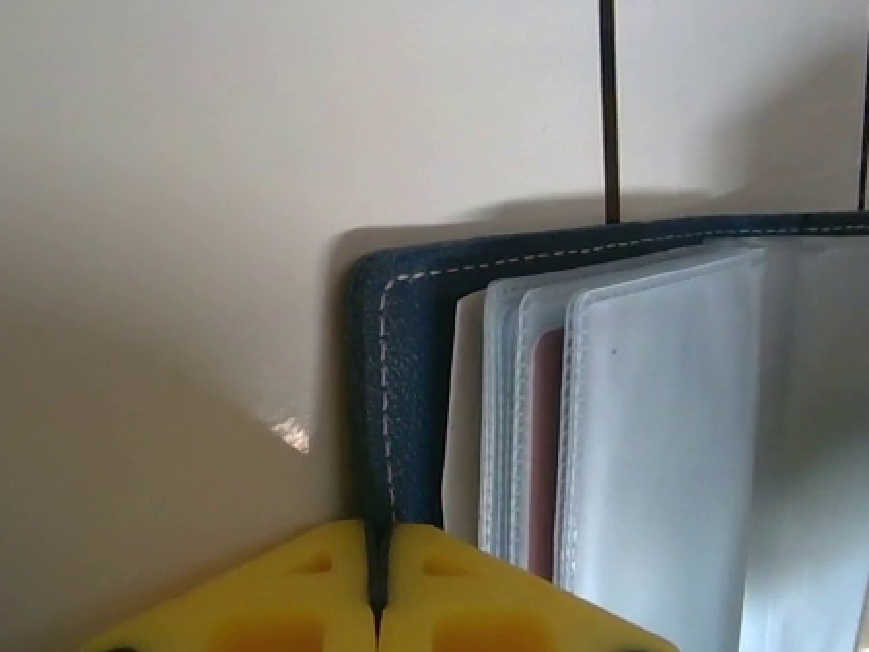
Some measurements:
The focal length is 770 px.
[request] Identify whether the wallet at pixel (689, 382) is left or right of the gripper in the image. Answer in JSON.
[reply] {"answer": "right"}
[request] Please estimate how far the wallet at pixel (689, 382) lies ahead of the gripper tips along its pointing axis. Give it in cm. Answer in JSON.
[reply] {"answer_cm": 2.5}
